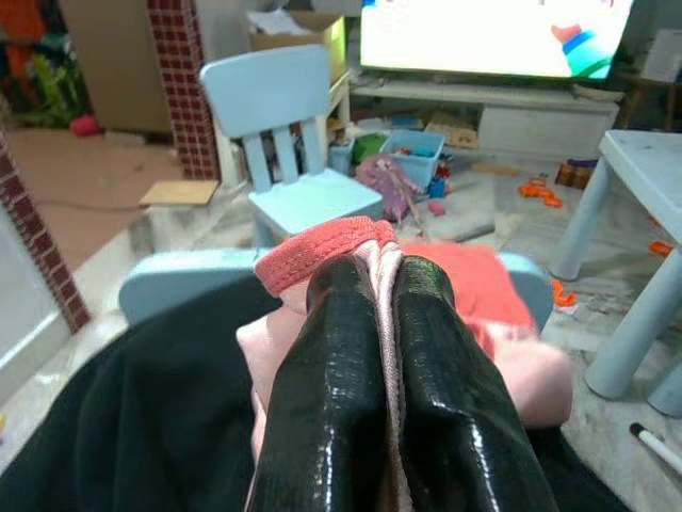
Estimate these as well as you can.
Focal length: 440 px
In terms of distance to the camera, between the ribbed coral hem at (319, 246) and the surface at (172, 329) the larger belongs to the surface at (172, 329).
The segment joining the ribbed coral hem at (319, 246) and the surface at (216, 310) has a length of 21.5 cm.
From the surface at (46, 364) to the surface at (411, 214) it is 126.5 cm.
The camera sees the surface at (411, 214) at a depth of 170.5 cm.
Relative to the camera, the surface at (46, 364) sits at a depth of 110.0 cm.
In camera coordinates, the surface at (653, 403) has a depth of 100.7 cm.
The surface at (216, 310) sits 29.5 cm from the camera.
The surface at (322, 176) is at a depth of 134.2 cm.
